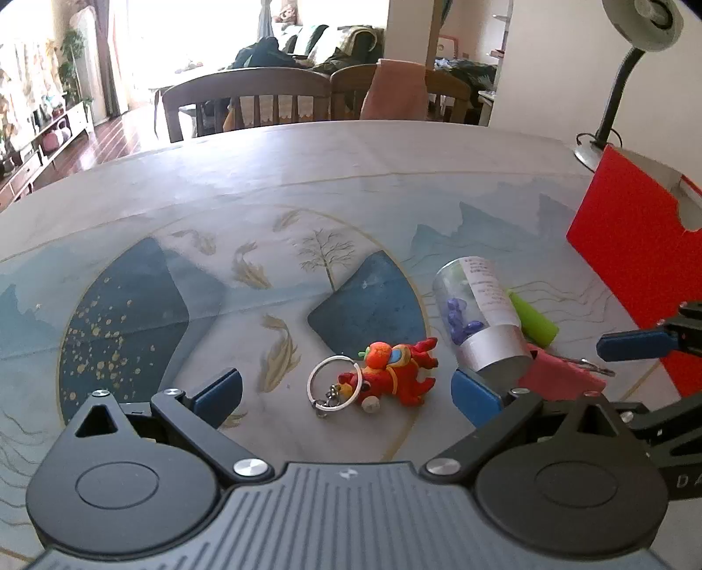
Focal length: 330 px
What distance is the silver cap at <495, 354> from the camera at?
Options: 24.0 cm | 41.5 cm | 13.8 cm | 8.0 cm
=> 13.8 cm
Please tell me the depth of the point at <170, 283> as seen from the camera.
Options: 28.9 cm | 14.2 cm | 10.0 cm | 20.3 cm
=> 20.3 cm
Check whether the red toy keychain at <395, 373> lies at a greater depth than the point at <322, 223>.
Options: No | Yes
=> No
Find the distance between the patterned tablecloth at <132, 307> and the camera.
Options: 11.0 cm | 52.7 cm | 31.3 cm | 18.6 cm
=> 18.6 cm
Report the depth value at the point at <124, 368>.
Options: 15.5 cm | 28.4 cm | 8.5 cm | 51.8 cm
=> 15.5 cm
